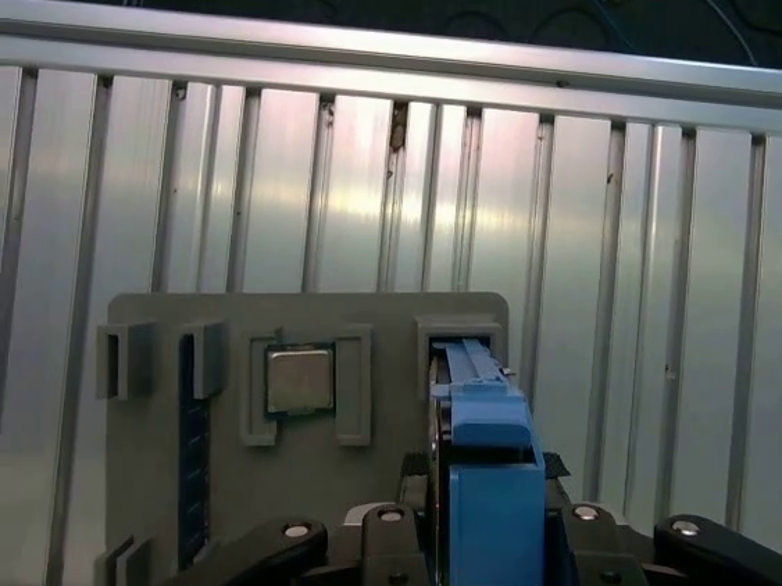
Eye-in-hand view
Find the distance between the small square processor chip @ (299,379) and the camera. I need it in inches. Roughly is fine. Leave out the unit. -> 11
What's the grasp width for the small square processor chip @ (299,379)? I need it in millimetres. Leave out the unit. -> 32
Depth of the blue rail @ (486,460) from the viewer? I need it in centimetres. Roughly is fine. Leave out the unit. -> 13
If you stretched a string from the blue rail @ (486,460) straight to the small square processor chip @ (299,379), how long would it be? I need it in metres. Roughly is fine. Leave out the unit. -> 0.17
